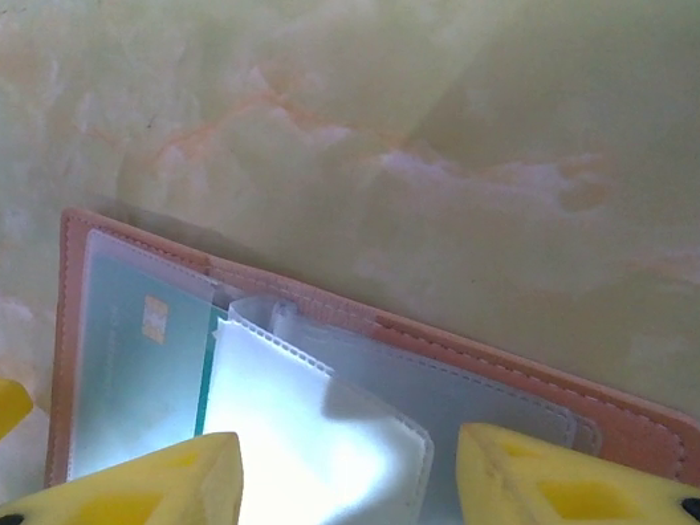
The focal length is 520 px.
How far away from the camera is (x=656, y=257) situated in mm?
82

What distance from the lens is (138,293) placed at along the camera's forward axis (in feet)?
0.43

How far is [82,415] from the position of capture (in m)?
0.15

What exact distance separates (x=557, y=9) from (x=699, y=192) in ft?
0.12

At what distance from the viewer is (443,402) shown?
10.0 centimetres

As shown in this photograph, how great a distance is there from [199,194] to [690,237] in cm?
10.4

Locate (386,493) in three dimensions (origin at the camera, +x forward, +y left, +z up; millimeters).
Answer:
(106, -7, -47)

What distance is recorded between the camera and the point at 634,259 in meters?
0.08

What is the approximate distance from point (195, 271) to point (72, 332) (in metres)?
0.06

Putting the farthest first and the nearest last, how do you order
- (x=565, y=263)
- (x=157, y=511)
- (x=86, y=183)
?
(x=86, y=183) → (x=565, y=263) → (x=157, y=511)

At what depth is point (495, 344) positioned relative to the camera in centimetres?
9.6

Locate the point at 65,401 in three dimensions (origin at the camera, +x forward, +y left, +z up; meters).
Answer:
(0.159, 0.089, -0.043)

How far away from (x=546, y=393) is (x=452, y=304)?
0.02 meters

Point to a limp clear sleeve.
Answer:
(310, 448)

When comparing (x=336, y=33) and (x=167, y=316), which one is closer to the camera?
(x=336, y=33)

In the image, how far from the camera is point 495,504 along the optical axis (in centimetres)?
7.4

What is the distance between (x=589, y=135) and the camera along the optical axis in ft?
0.28

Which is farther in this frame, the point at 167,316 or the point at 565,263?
the point at 167,316
